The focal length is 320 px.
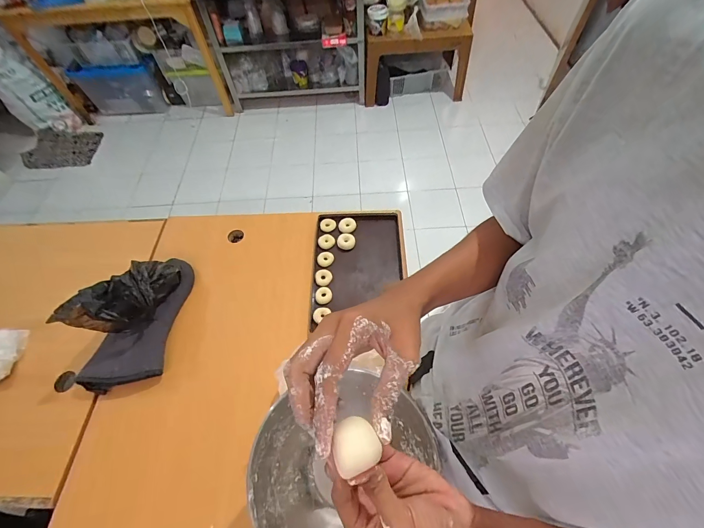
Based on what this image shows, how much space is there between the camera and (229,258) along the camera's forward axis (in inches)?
36.08

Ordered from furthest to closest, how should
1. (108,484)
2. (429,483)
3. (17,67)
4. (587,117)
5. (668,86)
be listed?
(17,67)
(108,484)
(429,483)
(587,117)
(668,86)

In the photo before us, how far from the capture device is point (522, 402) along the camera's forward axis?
302 millimetres

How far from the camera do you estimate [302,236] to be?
3.170 ft

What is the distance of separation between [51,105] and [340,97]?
183.9 centimetres

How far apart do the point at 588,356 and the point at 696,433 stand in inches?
2.75

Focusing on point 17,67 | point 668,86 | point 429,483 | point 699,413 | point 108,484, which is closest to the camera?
point 699,413

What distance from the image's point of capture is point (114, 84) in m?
2.090

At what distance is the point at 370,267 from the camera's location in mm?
916

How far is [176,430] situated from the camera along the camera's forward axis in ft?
2.455

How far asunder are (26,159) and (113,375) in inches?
85.47

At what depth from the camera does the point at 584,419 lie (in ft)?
0.753

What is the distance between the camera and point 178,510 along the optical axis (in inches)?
27.38

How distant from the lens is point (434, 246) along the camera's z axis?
1824mm

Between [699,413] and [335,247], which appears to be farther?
[335,247]

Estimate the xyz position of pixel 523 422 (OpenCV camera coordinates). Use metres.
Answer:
(0.156, 0.143, 0.291)

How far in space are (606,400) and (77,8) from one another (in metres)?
2.763

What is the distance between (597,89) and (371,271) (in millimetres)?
708

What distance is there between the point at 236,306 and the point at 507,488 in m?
0.737

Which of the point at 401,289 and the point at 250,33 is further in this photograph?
the point at 250,33

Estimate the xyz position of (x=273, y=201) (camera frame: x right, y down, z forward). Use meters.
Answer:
(-0.469, -0.372, 1.930)

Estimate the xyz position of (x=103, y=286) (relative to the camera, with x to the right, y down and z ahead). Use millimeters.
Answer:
(-533, 48, 690)

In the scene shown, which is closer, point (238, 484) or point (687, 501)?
point (687, 501)
